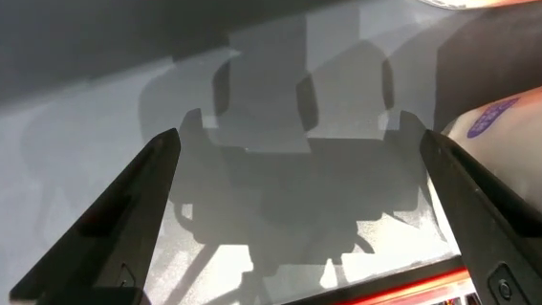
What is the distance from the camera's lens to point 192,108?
156 millimetres

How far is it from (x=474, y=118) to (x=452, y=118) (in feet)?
0.064

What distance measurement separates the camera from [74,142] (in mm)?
158

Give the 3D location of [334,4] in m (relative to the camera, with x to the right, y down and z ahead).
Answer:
(0.031, -0.073, 0.155)

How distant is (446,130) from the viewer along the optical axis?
14.9 centimetres

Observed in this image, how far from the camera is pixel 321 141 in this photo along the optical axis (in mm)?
153

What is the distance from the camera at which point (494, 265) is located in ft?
0.269

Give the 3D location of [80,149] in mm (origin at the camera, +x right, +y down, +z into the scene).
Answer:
(-94, -1, 158)

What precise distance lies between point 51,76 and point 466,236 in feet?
0.635

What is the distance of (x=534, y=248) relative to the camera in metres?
0.072

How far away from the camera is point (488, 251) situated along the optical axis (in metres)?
0.085

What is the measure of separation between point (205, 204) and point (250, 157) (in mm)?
31

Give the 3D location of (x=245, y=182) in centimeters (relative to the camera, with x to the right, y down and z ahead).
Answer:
(-1.2, 1.4, 15.3)

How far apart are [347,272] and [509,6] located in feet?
0.493

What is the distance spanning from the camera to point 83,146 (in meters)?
0.158

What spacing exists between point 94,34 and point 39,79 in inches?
1.40

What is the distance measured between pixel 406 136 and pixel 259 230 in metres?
0.084

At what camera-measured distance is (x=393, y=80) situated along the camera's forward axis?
0.152 m
